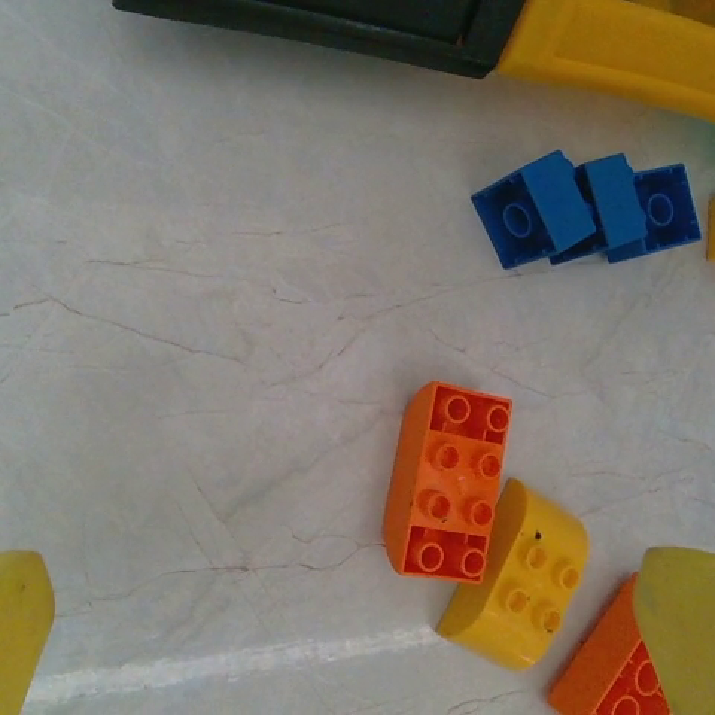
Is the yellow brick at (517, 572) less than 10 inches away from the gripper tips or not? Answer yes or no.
yes
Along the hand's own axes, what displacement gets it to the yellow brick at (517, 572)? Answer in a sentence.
You'd move 2.4 inches right, 3.2 inches down and 3.1 inches forward.
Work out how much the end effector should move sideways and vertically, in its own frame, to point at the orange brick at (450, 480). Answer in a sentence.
To line the gripper up with the orange brick at (450, 480) in its own frame, it should move 1.5 inches right and 1.9 inches down.
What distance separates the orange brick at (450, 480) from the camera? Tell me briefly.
7.6 inches.
